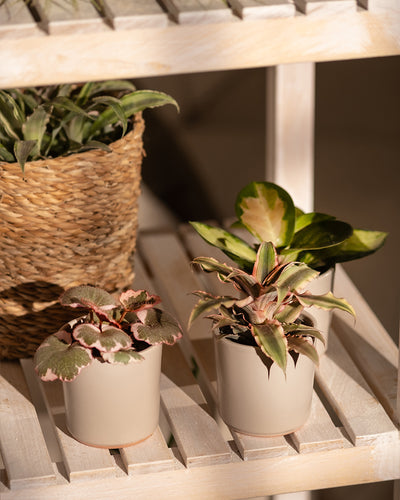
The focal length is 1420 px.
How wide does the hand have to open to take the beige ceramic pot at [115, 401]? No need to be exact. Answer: About 8 centimeters
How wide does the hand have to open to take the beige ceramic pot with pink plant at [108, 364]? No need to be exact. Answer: About 12 centimeters
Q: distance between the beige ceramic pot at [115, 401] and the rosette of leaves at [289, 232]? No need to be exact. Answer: About 23 centimeters
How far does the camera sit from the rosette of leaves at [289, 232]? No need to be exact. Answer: About 128 centimeters
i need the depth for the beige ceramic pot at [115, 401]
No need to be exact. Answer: About 117 centimeters
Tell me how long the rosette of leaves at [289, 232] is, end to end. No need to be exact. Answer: About 17 centimeters
